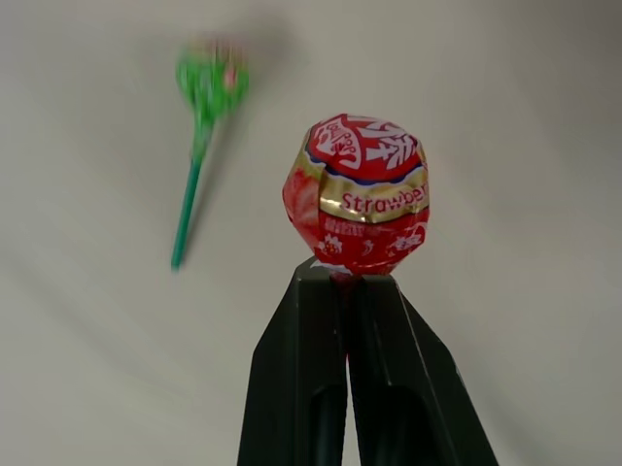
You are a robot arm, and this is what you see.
1. How far is pixel <272, 354> located from pixel <371, 215>? Answer in centimeters. Round it.
3 centimeters
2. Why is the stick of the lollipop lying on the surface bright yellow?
It isn't yellow; it's green.
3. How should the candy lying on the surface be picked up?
Grip it gently by its thin stick so the candy head doesn't get crushed.
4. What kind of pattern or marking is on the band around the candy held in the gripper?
Lettering on a gold band
5. Range to the red-wrapped lollipop @ <357, 193>? Answer in centimeters. Round it.
7 centimeters
6. i need the depth for pixel <403, 177>
Answer in centimeters. Round it.
7 centimeters
